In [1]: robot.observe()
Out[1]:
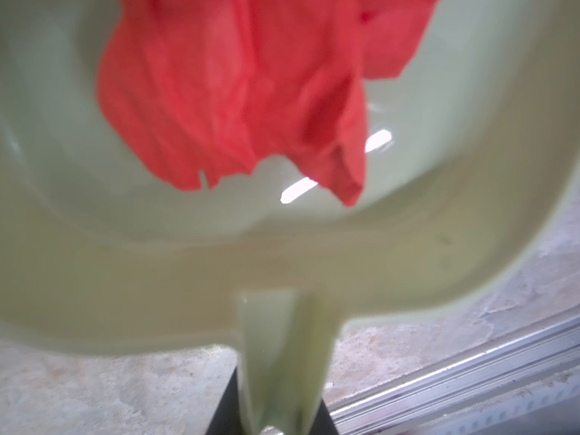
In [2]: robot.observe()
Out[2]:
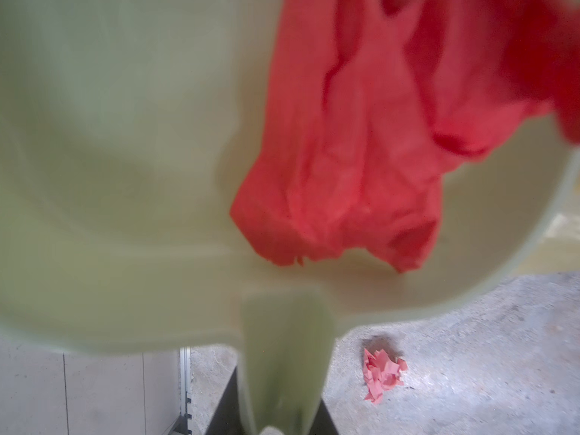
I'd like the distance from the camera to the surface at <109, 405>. 326 mm.
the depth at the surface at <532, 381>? 317 mm.
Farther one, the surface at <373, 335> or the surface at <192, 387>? The surface at <192, 387>.
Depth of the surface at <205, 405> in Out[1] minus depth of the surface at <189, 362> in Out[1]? 20 mm.
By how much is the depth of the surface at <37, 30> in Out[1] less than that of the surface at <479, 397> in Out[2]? 277 mm.
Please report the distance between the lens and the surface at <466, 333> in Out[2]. 331 mm.
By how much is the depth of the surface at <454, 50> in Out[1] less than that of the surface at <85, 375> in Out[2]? 228 mm.
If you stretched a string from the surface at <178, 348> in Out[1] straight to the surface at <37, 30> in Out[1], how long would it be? 82 mm.
